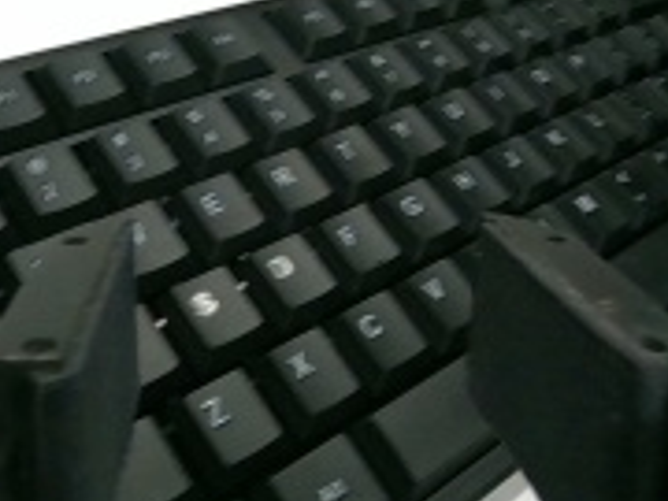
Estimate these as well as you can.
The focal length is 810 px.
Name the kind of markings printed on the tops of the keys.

Light-coloured letters and symbols

distance from the letter keys seen at [298, 269] to the spot at pixel [428, 491]? [centimetres] A rough figure will do. Format: JSON

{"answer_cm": 5}

What's the distance to the spot at pixel [428, 491] from the camera position? [centimetres] A rough figure will do. Format: JSON

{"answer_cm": 15}

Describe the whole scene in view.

A black keyboard with light markings fills most of the view, seen at an angle. Two dark gripper jaws reach in from the left and right lower edges. A patch of white background shows at the upper left.

Estimate the distance from the camera to the spot at pixel [9, 142]. [centimetres] A rough figure will do. Format: JSON

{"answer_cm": 15}

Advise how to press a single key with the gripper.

Close the jaws and push down gently

Which is the more distant of the letter keys seen at [298, 269] and the spot at pixel [625, 202]? Format: JSON

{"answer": "spot at pixel [625, 202]"}

